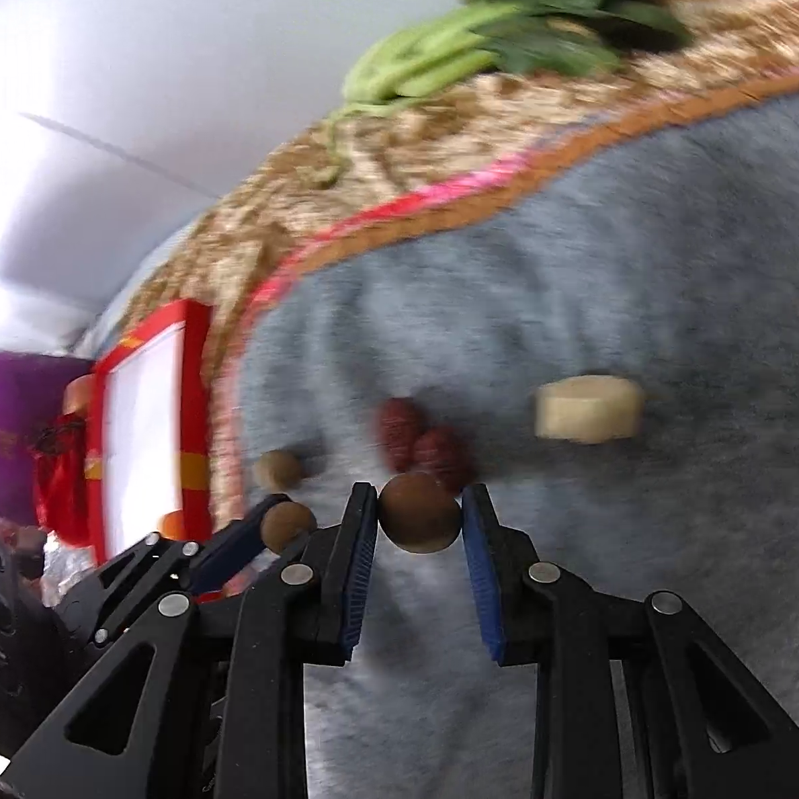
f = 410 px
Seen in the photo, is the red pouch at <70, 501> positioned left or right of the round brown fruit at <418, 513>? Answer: left
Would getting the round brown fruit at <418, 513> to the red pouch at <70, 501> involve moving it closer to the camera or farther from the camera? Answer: farther
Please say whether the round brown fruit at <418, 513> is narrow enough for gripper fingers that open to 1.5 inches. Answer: yes
